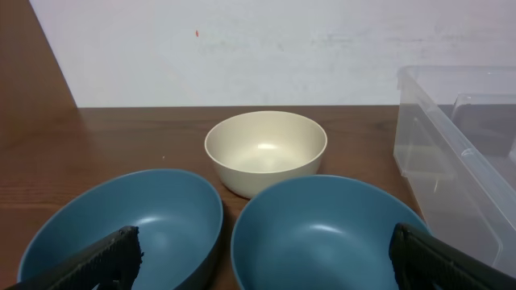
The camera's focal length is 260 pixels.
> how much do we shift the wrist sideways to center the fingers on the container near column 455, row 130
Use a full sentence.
The horizontal offset in the image from the tool tip to the container near column 455, row 130 is 16.6 centimetres right.
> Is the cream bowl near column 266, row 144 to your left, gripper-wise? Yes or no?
no
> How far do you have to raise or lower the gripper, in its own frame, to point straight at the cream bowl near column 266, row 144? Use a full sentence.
For the arm to point straight at the cream bowl near column 266, row 144, its up/down shift in the gripper frame is 12.5 centimetres down.
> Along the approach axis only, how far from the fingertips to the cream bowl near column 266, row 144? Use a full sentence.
In the gripper's forward direction, the gap from the tips to the cream bowl near column 266, row 144 measures 33.5 centimetres.
